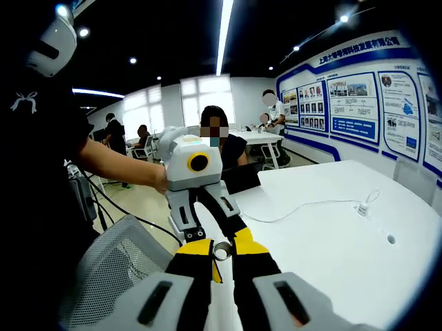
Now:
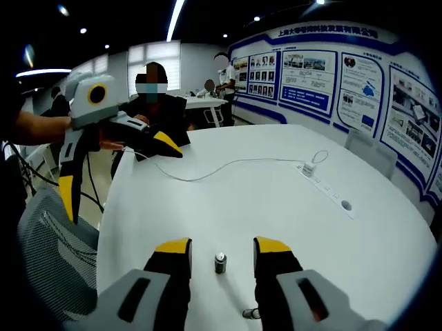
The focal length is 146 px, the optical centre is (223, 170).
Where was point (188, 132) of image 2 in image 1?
[258, 174]
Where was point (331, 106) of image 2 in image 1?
[378, 133]
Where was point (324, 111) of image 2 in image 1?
[372, 139]
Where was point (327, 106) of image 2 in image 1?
[375, 134]
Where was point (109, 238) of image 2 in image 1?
hidden
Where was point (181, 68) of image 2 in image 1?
[234, 102]
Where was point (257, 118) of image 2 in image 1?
[311, 151]
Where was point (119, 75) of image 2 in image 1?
[173, 106]
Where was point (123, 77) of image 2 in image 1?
[177, 108]
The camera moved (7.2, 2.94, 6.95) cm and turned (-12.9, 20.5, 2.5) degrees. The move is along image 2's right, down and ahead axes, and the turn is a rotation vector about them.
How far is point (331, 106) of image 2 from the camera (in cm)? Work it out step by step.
Same point in image 1: (378, 133)
Lens distortion: too large to triangulate
Depth by eye ≈ 150.9 cm
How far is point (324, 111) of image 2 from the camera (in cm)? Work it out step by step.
Same point in image 1: (372, 139)
Lens distortion: too large to triangulate
Depth by eye ≈ 165.5 cm
